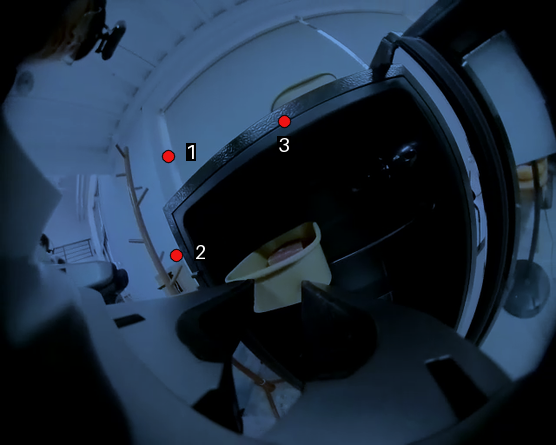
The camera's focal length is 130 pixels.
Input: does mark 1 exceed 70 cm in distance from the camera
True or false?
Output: True
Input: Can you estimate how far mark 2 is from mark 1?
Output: 82.6 cm
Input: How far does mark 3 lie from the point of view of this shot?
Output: 10.6 cm
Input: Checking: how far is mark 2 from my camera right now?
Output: 79.0 cm
